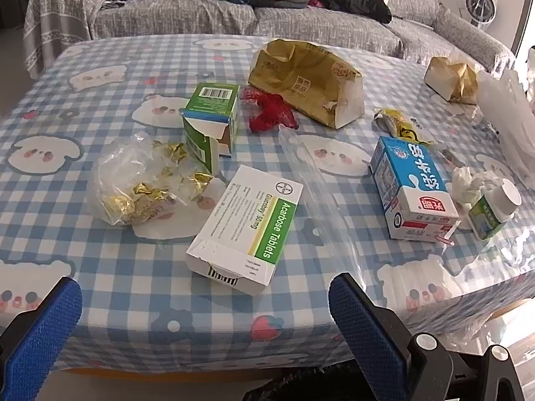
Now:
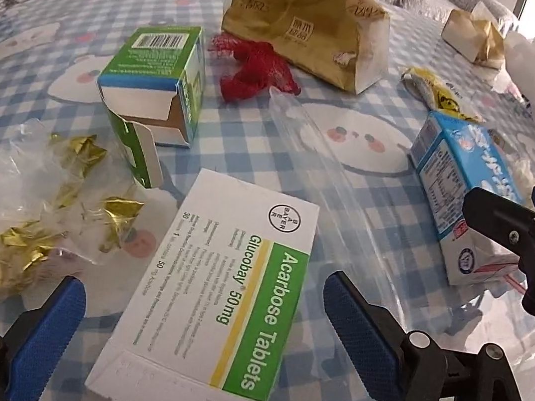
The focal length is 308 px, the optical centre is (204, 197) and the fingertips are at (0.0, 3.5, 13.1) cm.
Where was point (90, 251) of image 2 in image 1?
[183, 198]
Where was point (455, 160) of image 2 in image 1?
[391, 163]
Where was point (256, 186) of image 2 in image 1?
[269, 174]
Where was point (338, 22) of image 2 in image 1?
[326, 80]
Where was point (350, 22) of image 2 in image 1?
[333, 80]
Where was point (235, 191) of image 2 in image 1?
[258, 175]
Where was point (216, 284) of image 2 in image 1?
[250, 213]
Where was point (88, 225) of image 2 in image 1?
[184, 185]
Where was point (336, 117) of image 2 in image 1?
[321, 144]
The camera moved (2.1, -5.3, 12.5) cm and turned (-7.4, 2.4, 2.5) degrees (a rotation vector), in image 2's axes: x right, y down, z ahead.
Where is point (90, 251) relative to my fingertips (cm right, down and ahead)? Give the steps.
In image 1: (183, 198)
Lens distortion: small
Corrected for the turn = (183, 198) rotated by (7.4, -2.4, -2.5) degrees = (169, 159)
Shift in y = 159 - 251 = -92 px
Pixels from centre = 159 - 197 = -38 px
Depth = (focal length · move down - pixels from centre · move ahead) / shift = (308 · (-5.3) - (-38) · 12.5) / (-92) = (-1632.4 - (-475)) / (-92) = -1157.4 / (-92) = 12.6 cm
Right of the camera ≈ -4.9 cm
Down from the camera ≈ 2.4 cm
Offset = (right, down, depth) - fingertips = (-4.9, 2.4, 12.6) - (0.0, 3.5, 13.1) = (-4.9, -1.1, -0.5) cm
Between the fingers? maybe
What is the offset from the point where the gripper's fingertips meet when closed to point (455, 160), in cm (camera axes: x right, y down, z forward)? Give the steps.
In image 1: (391, 163)
Lens distortion: too large to triangulate
Estimated depth ≈ 13.6 cm
Right of the camera ≈ 14.9 cm
Down from the camera ≈ -2.1 cm
Offset = (right, down, depth) - fingertips = (14.9, -2.1, 13.6) - (0.0, 3.5, 13.1) = (14.9, -5.6, 0.5) cm
Between the fingers? no
